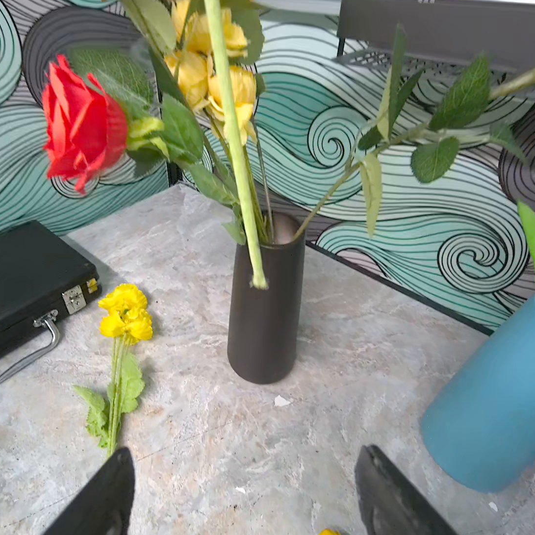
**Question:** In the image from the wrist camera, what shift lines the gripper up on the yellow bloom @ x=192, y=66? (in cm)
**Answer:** 3.9 cm left; 11.1 cm up.

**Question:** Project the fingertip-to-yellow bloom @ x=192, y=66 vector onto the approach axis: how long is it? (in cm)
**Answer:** 24.1 cm.

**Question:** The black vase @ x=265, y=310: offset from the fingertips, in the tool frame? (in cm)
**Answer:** 2.8 cm right; 11.4 cm down; 26.5 cm forward.

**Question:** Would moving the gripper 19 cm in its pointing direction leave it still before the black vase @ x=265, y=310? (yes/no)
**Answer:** Yes.

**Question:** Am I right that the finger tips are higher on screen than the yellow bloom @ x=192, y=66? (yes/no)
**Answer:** No.

